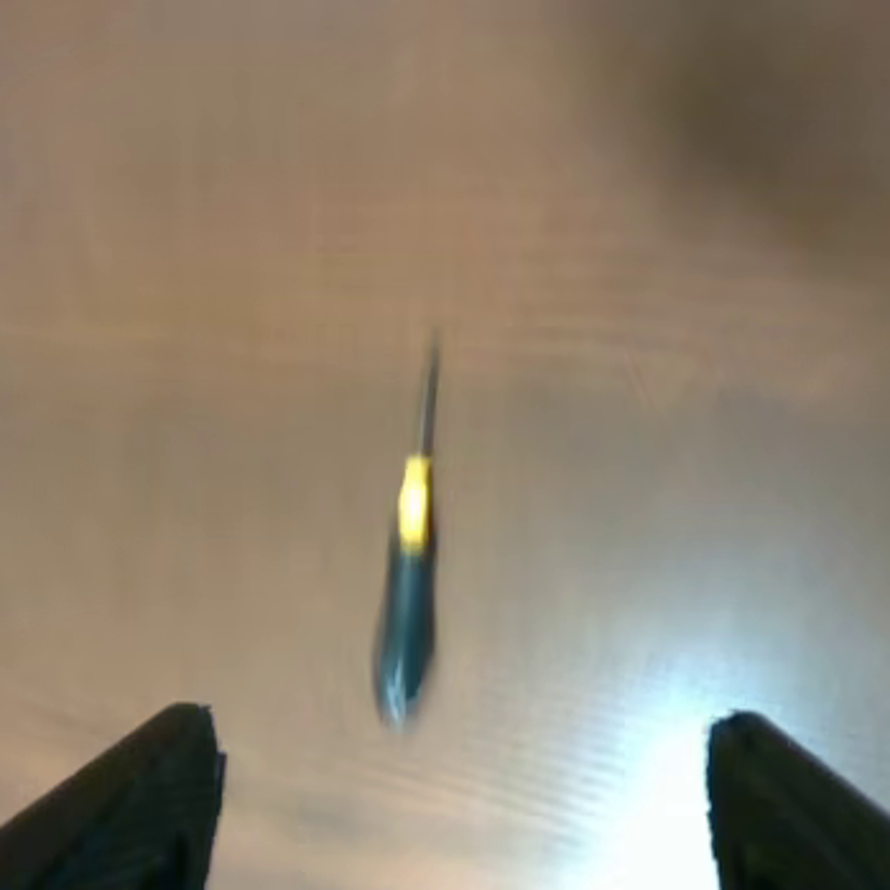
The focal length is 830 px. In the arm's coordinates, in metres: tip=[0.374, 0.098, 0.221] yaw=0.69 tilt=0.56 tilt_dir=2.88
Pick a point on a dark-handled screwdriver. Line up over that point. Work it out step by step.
Dark-handled screwdriver: pixel (406, 636)
Where the gripper would land: (672, 549)
Offset right in the picture ≈ -0.101 m
Offset up in the picture ≈ -0.037 m
Picture right, in the arm's axes = (cos(yaw), sin(yaw)) = (cos(0.69), sin(0.69)) = (0.771, 0.637)
Picture up, in the arm's axes = (-sin(yaw), cos(yaw)) = (-0.637, 0.771)
Move = offset right · picture right + offset up · picture up = -0.101 · (0.771, 0.637) + (-0.037) · (-0.637, 0.771) = (-0.054, -0.093) m
New position = tip + move = (0.374, 0.098) + (-0.054, -0.093) = (0.320, 0.005) m
Distance to move = √((-0.054)² + (-0.093)²) = 0.108 m
Lined up to begin with (within 0.02 m)? 0.108 ≥ 0.02, so no
